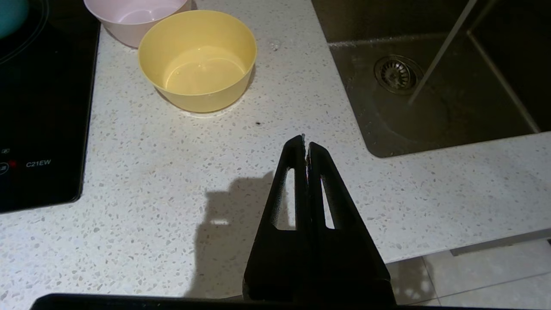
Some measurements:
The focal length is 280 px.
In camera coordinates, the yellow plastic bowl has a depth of 13.3 inches.
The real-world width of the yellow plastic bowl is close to 4.8 inches.
